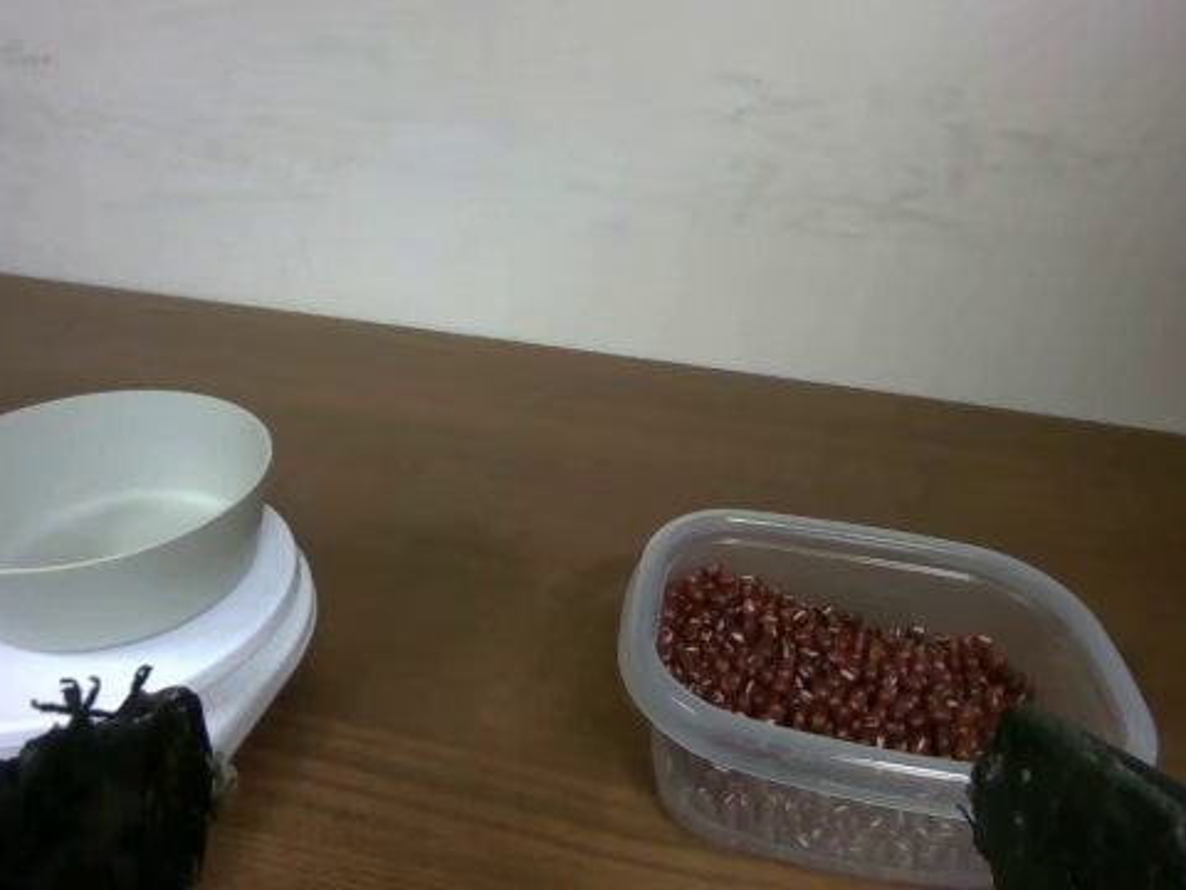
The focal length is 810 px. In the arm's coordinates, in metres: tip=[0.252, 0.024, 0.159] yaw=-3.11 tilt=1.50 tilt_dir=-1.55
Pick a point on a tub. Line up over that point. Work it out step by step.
Tub: at (861, 681)
Going straight down, the gripper lands: below the picture
Offset right in the picture ≈ 0.097 m
Offset up in the picture ≈ 0.139 m
Picture right, in the arm's axes = (cos(yaw), sin(yaw)) = (cos(-3.11), sin(-3.11)) = (-1.000, -0.032)
Picture up, in the arm's axes = (-sin(yaw), cos(yaw)) = (0.032, -1.000)
Move = offset right * picture right + offset up * picture up = 0.097 * (-1.000, -0.032) + 0.139 * (0.032, -1.000) = (-0.093, -0.142) m
New position = tip + move = (0.252, 0.024) + (-0.093, -0.142) = (0.159, -0.118) m
Length of the move = sqrt((-0.093)^2 + (-0.142)^2) = 0.170 m
Already lined up (within 0.02 m)? 0.170 >= 0.02, so no
